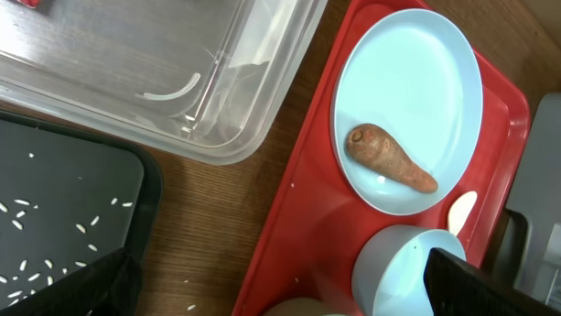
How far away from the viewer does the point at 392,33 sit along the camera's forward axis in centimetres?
26.2

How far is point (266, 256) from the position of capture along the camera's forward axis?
248 mm

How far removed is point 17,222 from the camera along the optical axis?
175 mm

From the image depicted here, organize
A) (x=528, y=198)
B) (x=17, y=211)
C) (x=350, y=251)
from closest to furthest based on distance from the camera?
(x=17, y=211) < (x=350, y=251) < (x=528, y=198)

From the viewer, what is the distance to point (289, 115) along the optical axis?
24.2 cm

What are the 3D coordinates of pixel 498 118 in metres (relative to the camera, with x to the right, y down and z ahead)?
(0.264, -0.048, 0.354)

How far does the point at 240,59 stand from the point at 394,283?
0.894 feet

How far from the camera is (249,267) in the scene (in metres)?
0.238

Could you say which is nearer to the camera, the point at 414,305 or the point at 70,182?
the point at 70,182

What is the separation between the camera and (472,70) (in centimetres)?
29.7

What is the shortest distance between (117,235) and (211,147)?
86 millimetres

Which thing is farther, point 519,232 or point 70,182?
point 519,232

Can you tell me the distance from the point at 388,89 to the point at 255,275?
0.663 feet

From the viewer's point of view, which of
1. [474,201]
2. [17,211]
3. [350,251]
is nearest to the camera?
[17,211]

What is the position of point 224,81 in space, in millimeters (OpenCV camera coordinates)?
(-40, -55, 214)

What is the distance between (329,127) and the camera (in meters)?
0.256

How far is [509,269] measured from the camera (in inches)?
15.12

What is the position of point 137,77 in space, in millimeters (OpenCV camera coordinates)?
(-92, -52, 191)

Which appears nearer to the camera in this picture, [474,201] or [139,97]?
[139,97]

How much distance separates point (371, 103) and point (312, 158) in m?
0.075

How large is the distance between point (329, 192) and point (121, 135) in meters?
0.171

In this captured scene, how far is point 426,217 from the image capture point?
323 millimetres

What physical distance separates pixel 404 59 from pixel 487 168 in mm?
193
